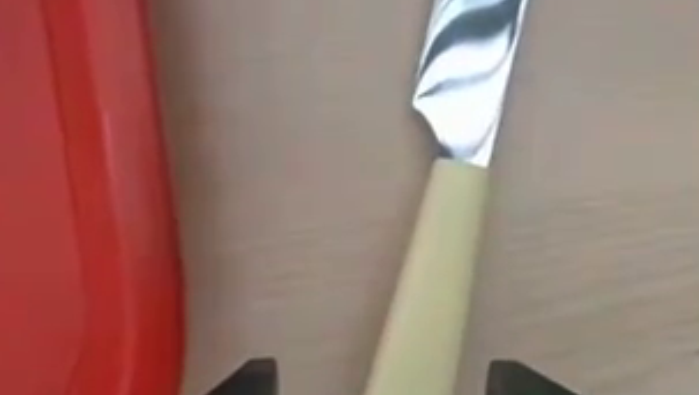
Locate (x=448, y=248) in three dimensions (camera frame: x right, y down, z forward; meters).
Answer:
(0.017, 0.009, 0.131)

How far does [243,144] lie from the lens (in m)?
0.14

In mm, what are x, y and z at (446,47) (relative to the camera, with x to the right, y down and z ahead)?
(17, -26, 132)

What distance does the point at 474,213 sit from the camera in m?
0.13

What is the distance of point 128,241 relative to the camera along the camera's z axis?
0.385ft

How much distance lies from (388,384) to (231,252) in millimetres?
37

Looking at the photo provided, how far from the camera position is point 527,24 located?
13.4 cm

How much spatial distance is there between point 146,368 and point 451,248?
55 millimetres

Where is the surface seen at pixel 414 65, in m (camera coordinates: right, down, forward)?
(0.011, -0.023, 0.135)

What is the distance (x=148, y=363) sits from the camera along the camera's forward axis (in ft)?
0.38

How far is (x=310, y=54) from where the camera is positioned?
5.33 inches

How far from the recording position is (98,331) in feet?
0.43

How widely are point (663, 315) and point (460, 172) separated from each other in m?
0.05

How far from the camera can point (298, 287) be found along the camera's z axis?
137mm

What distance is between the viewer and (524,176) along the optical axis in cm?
13.4

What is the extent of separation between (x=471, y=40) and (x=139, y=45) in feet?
0.18

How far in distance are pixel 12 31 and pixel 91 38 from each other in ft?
0.09

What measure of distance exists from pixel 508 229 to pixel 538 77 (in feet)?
0.09
